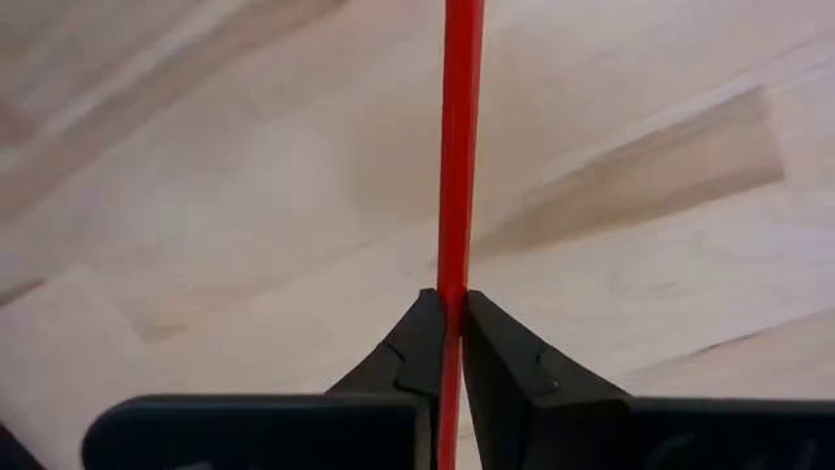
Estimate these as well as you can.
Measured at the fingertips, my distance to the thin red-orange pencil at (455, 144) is 45 mm.
